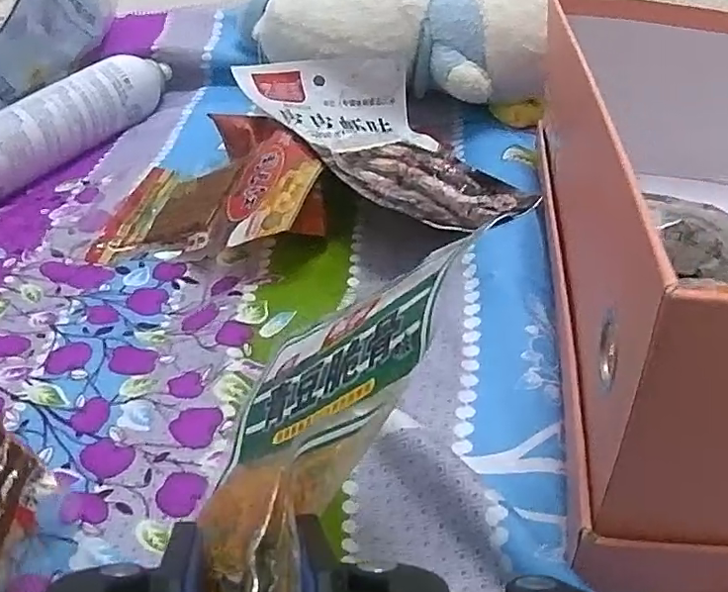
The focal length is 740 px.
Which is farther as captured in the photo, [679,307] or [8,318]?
[8,318]

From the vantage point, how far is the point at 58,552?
0.229 meters

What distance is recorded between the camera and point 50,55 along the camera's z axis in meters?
0.486

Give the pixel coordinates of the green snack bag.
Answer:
(327, 383)

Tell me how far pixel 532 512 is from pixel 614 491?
2.43 inches

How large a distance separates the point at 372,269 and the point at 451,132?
17.8cm

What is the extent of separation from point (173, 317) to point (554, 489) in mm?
196

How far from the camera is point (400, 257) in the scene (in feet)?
1.245

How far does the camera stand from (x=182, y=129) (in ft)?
1.695

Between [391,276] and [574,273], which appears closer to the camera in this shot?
[574,273]

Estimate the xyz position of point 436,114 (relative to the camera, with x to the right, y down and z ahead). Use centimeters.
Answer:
(5.6, -13.4, 53.1)

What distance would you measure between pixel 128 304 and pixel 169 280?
0.028 metres

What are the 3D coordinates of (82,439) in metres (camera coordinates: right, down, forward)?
(-0.112, 0.057, 0.274)

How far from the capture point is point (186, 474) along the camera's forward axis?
0.852 feet

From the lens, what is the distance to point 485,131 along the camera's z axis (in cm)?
49.5

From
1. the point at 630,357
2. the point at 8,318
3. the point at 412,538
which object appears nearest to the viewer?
the point at 630,357

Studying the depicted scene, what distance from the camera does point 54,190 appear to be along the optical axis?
1.496 feet

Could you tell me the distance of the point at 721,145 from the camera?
1.401ft
